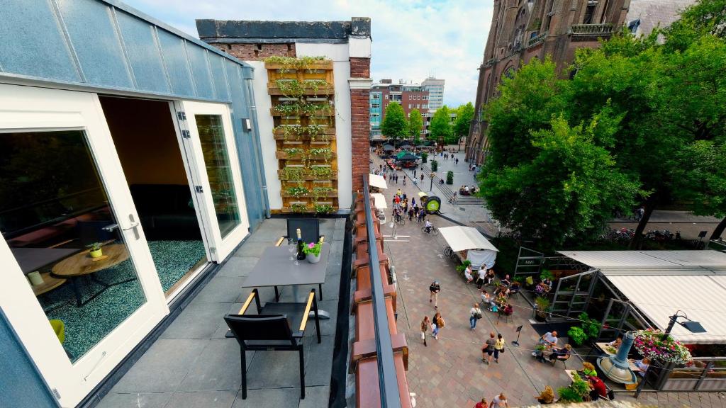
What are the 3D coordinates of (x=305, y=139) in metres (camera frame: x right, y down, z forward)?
(-1.22, -1.37, 5.32)

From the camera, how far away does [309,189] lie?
5629 millimetres

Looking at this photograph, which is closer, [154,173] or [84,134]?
[84,134]

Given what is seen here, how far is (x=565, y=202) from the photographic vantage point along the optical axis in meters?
8.93

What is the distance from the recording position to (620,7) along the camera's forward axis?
63.1 feet

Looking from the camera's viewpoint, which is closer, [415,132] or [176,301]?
[176,301]

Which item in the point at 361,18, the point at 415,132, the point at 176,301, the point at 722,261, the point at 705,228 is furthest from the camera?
the point at 415,132

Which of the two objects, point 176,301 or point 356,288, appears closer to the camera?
point 356,288

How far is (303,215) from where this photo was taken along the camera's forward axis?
18.7 feet

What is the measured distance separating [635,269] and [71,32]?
12.8 meters

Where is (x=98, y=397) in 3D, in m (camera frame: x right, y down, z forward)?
(-2.05, 1.50, 1.95)

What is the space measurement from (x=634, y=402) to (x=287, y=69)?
36.1ft

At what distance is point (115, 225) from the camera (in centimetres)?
228

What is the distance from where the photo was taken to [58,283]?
253cm

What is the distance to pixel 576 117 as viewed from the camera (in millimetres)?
10867

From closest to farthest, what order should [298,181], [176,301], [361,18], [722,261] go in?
[176,301], [361,18], [298,181], [722,261]

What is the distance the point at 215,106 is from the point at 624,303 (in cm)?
1051

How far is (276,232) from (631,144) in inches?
540

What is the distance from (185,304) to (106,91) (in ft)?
7.56

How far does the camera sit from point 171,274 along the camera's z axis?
3.65 metres

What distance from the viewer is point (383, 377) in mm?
967

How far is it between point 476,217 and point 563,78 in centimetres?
1479

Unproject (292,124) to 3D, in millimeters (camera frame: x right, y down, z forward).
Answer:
(-1456, -1646, 5199)
